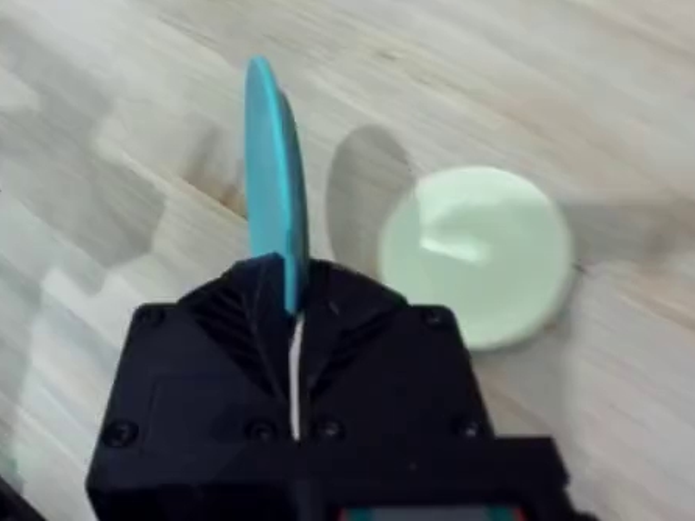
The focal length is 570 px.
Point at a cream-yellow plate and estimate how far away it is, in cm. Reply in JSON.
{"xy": [477, 239], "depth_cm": 35.9}
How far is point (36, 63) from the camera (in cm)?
46.1
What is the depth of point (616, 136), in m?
0.342
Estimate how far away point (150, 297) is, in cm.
42.9
